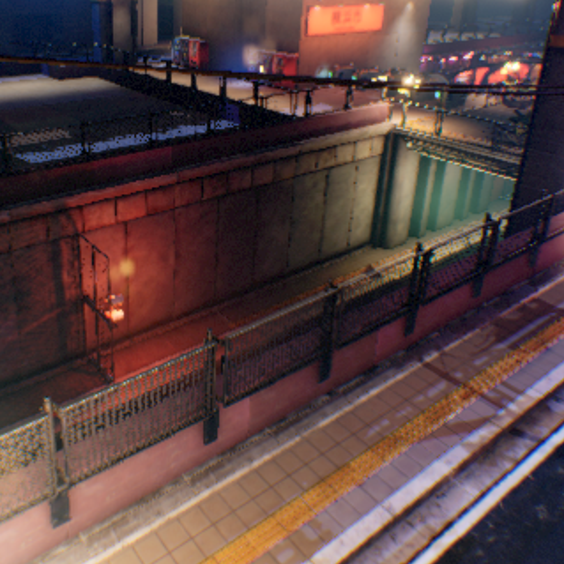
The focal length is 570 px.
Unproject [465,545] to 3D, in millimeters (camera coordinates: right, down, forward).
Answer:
(2267, 3309, 8741)

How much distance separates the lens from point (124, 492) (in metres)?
7.98

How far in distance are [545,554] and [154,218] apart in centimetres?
1437

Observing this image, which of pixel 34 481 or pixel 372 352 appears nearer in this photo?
pixel 34 481

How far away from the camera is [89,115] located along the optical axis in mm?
25405

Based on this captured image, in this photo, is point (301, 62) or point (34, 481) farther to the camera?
point (301, 62)

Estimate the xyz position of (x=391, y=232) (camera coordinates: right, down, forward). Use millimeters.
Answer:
(5149, -2643, 29145)

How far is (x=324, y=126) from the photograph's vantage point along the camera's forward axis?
24.0 meters

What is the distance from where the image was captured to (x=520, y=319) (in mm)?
13346

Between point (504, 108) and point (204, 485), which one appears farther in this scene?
point (504, 108)

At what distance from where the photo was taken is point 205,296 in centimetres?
2304

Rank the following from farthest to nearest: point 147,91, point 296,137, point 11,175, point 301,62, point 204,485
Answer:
point 301,62 → point 147,91 → point 296,137 → point 11,175 → point 204,485

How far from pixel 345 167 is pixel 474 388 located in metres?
16.2

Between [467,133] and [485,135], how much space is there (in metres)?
0.70

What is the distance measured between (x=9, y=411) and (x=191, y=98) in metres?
17.0

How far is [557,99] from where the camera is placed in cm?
1798

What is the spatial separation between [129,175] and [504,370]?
12.2 metres

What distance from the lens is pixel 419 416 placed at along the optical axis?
10402mm

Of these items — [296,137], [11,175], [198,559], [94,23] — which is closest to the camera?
[198,559]

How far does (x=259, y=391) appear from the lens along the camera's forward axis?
9181 mm

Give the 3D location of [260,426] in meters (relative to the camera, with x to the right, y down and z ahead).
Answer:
(-0.43, 2.20, 9.60)

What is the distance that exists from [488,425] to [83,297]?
12905 millimetres

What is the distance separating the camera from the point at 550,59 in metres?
17.7
